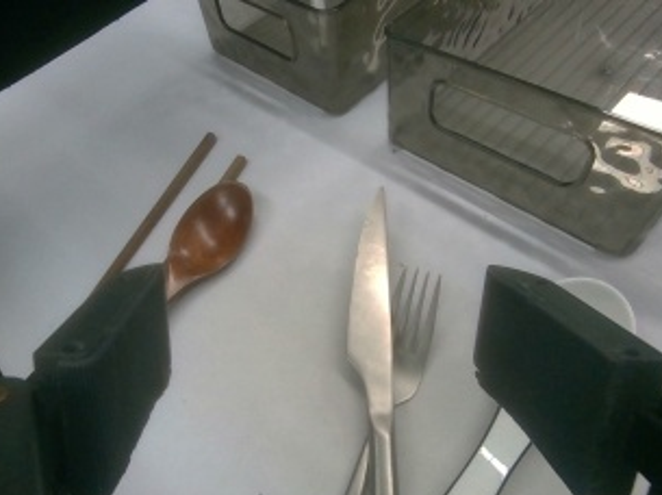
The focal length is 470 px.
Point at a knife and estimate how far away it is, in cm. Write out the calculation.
Pixel: (370, 315)
Endpoints: (348, 356), (391, 354)
Size in pixels = √((391 − 348)² + (356 − 354)²) = 43 px
Real size ≈ 2.0 cm
Depth = focal length × real size / size in pixels = 470 × 2.0 / 43 = 21.9 cm
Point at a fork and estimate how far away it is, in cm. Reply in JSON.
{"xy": [413, 309], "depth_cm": 23.9}
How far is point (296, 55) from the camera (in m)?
0.310
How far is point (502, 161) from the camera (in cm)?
24.2
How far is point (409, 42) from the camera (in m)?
0.235
